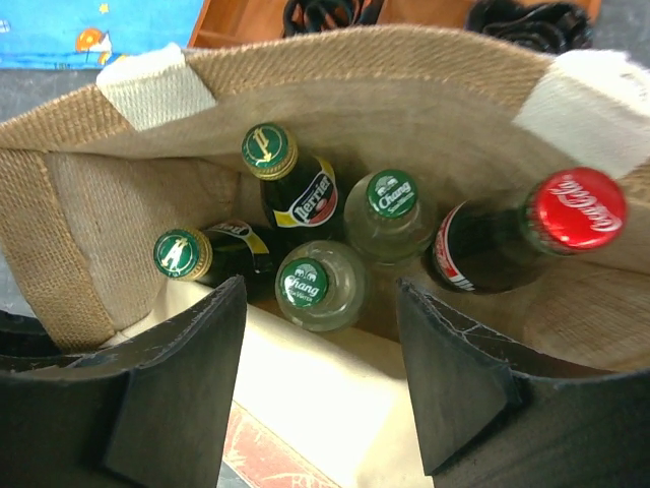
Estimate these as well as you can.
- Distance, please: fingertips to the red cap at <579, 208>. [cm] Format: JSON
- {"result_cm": 9.0}
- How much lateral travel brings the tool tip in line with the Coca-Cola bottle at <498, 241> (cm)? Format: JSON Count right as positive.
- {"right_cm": 8.2}
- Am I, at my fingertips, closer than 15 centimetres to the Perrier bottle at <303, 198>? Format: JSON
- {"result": true}
